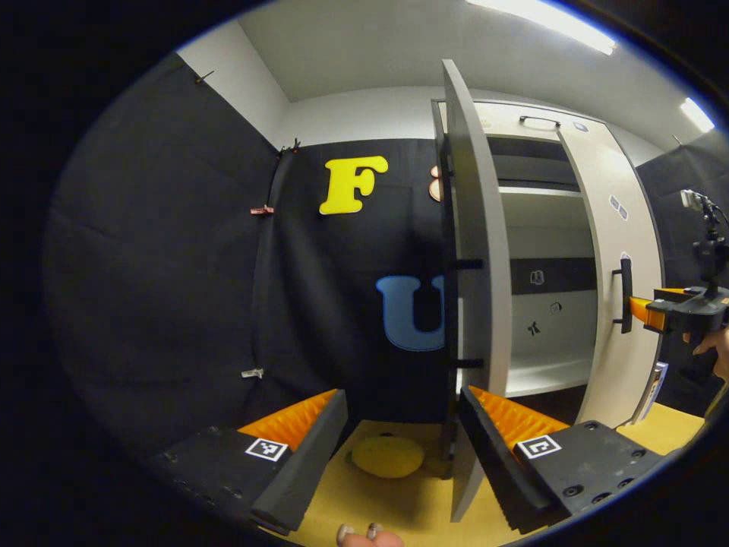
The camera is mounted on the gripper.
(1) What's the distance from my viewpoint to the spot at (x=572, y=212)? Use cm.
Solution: 43.3 cm.
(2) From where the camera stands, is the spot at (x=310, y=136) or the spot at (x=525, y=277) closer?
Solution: The spot at (x=525, y=277).
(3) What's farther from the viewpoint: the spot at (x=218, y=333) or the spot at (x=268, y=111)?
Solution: The spot at (x=268, y=111).
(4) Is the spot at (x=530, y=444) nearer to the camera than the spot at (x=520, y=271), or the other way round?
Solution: The spot at (x=530, y=444).
